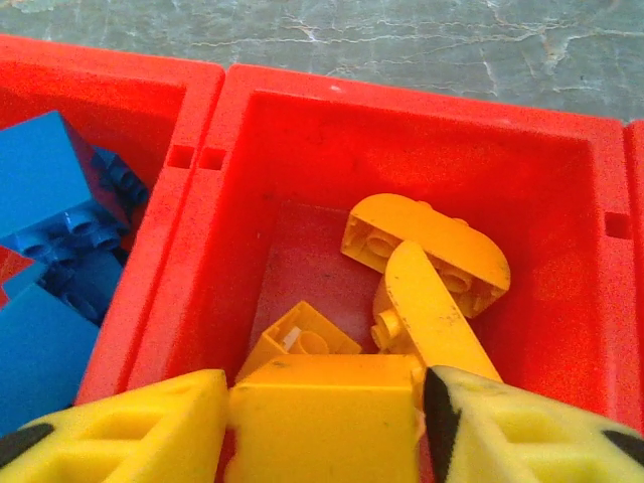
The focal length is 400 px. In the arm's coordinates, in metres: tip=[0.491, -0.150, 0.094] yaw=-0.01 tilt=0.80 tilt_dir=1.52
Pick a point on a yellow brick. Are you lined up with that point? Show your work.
Yellow brick: pixel (322, 423)
Spot straight below the gripper: (322, 388)
Gap right in the picture ≈ -0.001 m
Gap up in the picture ≈ -0.007 m
Picture right, in the arm's axes = (cos(yaw), sin(yaw)) = (cos(-0.01), sin(-0.01)) = (1.000, -0.010)
Picture up, in the arm's axes = (-sin(yaw), cos(yaw)) = (0.010, 1.000)
Move = gap right × picture right + gap up × picture up = -0.001 × (1.000, -0.010) + (-0.007) × (0.010, 1.000) = (-0.001, -0.007) m
Target = tip + move = (0.491, -0.150) + (-0.001, -0.007) = (0.490, -0.157) m
Distance to move = √((-0.001)² + (-0.007)²) = 0.007 m
Lined up (within 0.02 m)? 0.007 < 0.02, so yes
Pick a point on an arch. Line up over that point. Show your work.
Arch: pixel (428, 242)
Spot straight below the gripper: (322, 388)
Gap right in the picture ≈ 0.040 m
Gap up in the picture ≈ 0.051 m
Picture right, in the arm's axes = (cos(yaw), sin(yaw)) = (cos(-0.01), sin(-0.01)) = (1.000, -0.010)
Picture up, in the arm's axes = (-sin(yaw), cos(yaw)) = (0.010, 1.000)
Move = gap right × picture right + gap up × picture up = 0.040 × (1.000, -0.010) + 0.051 × (0.010, 1.000) = (0.041, 0.051) m
Target = tip + move = (0.491, -0.150) + (0.041, 0.051) = (0.532, -0.099) m
Distance to move = √(0.041² + 0.051²) = 0.065 m
Lined up to begin with (within 0.02 m)? 0.065 ≥ 0.02, so no
